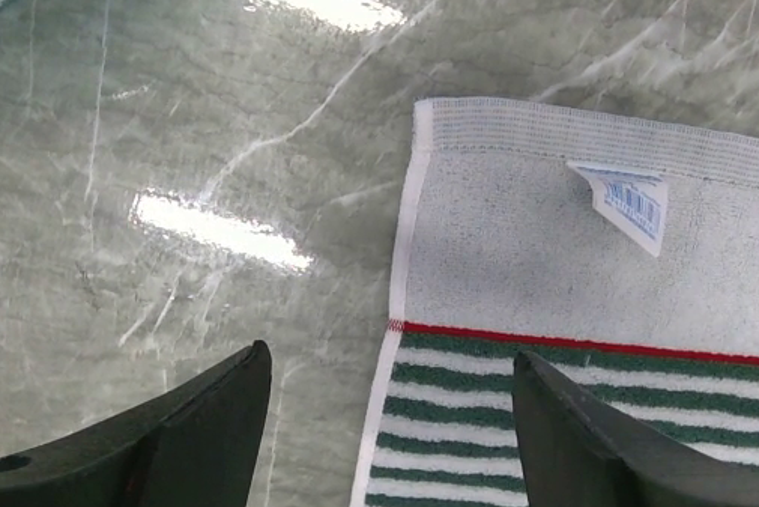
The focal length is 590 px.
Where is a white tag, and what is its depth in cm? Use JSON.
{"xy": [628, 202], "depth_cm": 22.0}
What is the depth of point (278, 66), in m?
0.199
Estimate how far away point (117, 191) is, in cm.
21.1
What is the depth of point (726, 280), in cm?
23.3
